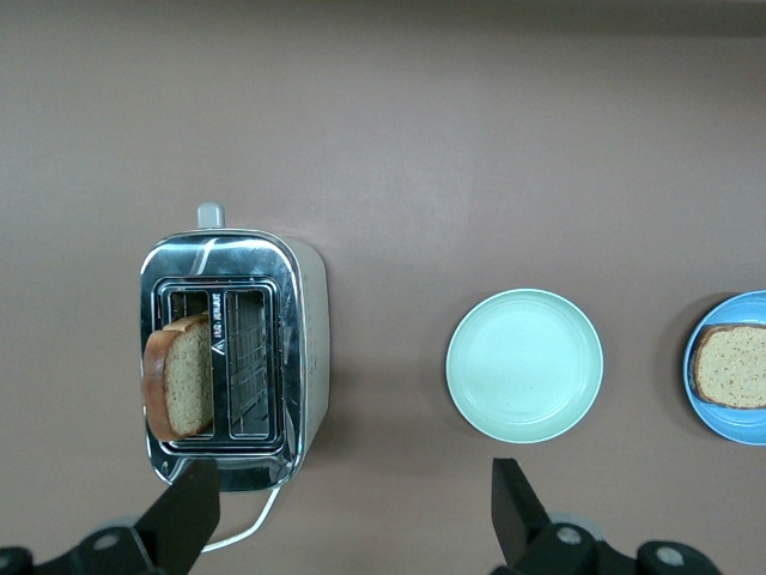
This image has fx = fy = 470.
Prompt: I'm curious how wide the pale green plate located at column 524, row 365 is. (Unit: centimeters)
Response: 20.0 centimeters

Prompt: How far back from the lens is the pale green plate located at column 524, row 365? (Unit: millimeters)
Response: 597 millimeters

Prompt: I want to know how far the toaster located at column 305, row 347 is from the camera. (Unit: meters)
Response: 0.433 meters

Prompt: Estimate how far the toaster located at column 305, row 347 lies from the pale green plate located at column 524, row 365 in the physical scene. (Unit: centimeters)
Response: 30.5 centimeters

